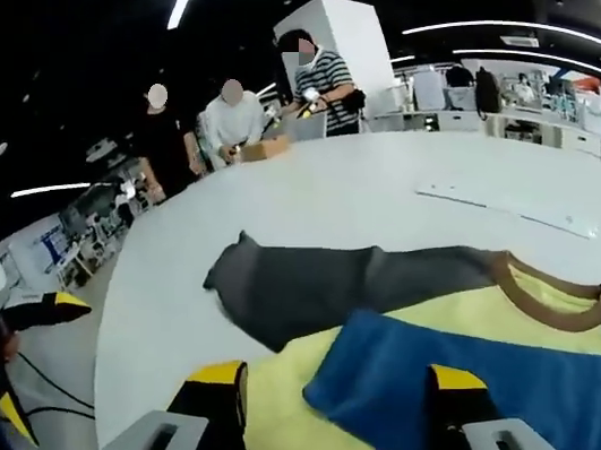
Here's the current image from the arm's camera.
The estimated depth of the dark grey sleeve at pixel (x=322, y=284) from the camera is 22.6 cm.
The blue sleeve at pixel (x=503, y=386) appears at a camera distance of 7.9 cm.
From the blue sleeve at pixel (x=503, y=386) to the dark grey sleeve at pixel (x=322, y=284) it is 18.1 cm.
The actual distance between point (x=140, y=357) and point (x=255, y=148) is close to 116.7 cm.
